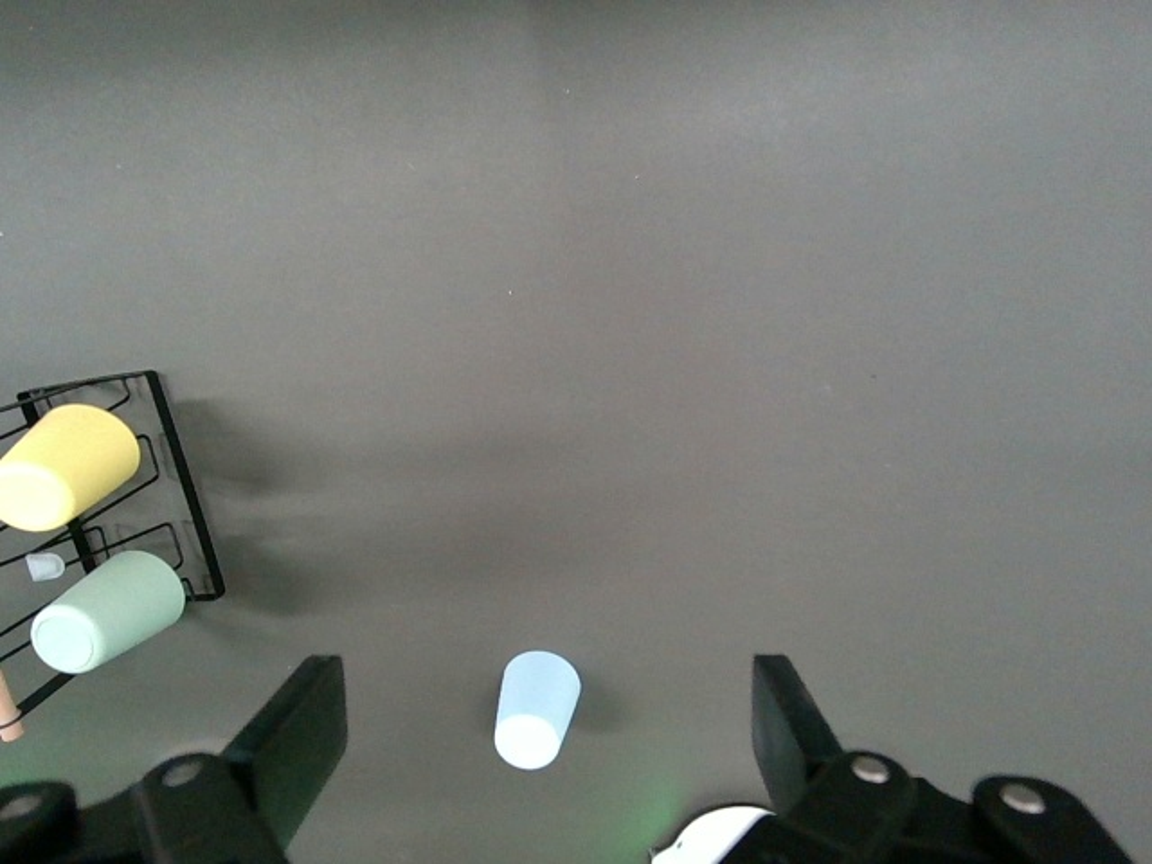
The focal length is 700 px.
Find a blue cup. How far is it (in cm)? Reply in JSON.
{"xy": [539, 706], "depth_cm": 60.3}
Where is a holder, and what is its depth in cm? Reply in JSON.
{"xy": [171, 472], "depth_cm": 64.7}
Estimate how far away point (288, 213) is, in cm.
56.5
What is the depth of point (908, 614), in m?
0.62
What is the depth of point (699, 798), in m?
0.71
